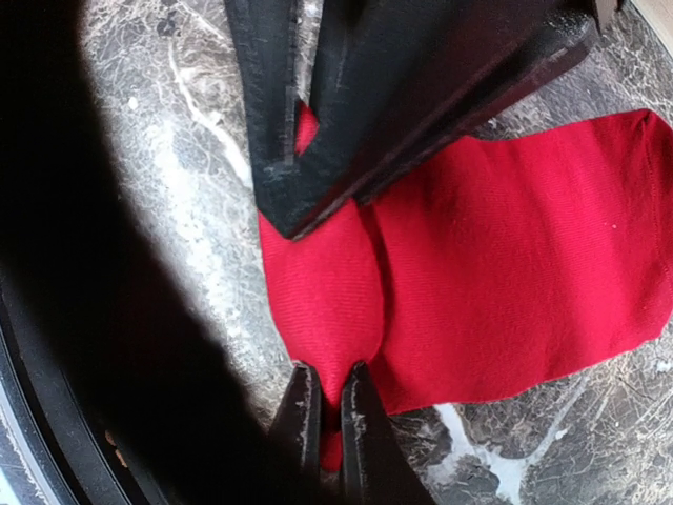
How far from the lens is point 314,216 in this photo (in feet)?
0.25

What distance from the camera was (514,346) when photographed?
0.09m

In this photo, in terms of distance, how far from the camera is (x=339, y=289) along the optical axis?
80mm

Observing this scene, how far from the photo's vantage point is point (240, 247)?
4.05 inches

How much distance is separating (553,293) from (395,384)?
0.06 meters

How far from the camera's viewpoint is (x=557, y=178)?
0.316ft

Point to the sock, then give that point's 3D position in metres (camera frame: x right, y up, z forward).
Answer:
(505, 254), at (0.052, 0.000, 0.095)

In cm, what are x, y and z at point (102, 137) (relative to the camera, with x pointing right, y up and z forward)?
(-7.8, 4.1, 10.6)

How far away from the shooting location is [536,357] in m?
0.09

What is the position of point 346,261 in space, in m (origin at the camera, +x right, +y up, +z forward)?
(0.005, -0.002, 0.082)

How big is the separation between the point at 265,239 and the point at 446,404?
0.07 metres

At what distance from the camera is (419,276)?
9.4cm

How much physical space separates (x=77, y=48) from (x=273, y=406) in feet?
0.52

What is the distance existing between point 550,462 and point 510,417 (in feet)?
0.10

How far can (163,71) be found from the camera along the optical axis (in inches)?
4.19
